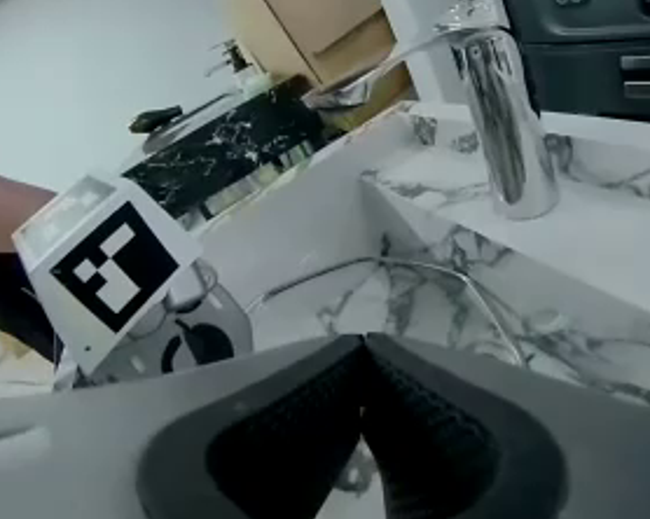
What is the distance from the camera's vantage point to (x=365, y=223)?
425mm

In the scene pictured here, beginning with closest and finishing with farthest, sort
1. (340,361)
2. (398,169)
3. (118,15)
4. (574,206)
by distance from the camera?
(340,361) → (574,206) → (398,169) → (118,15)

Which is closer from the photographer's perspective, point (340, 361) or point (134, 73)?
point (340, 361)

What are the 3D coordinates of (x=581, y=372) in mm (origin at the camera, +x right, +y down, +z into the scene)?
(188, 96, 231)

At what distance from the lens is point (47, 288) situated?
0.145 meters

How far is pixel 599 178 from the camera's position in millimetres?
196

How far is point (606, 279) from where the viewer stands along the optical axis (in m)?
0.159

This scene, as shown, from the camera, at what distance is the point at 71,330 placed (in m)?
0.159

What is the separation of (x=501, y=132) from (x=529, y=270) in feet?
0.300

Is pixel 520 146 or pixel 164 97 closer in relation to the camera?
pixel 520 146

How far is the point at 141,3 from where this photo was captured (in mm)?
2298

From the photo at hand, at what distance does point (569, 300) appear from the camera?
19.0 cm

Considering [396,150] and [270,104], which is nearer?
[396,150]

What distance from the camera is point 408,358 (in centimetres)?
9.8

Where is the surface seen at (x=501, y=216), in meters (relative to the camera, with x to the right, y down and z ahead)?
(0.127, -0.027, 0.236)

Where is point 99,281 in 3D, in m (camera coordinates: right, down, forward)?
(-0.110, 0.015, 0.164)

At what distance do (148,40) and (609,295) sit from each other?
336.0 cm

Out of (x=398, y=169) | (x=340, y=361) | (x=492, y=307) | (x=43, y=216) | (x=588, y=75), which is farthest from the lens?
(x=588, y=75)

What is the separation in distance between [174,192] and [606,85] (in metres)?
0.854

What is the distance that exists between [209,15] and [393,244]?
309.5cm

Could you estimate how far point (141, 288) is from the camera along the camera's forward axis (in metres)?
0.184

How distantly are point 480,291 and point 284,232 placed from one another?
0.212 meters

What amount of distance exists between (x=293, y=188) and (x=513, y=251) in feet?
0.778
